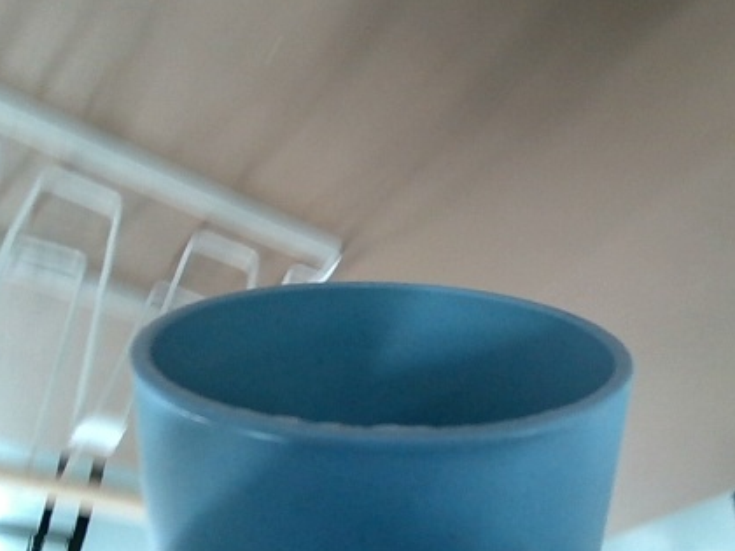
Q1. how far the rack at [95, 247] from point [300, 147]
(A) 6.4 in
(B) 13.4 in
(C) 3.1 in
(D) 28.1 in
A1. (A)

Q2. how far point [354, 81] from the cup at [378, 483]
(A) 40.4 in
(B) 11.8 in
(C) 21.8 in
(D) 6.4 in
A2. (B)

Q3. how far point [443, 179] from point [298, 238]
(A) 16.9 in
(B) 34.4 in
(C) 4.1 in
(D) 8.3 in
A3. (C)

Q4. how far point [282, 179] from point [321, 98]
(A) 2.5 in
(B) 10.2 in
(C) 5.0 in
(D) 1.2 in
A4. (A)

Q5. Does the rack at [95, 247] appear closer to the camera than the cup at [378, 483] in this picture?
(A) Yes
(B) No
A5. (B)

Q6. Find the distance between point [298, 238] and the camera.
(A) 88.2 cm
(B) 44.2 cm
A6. (B)

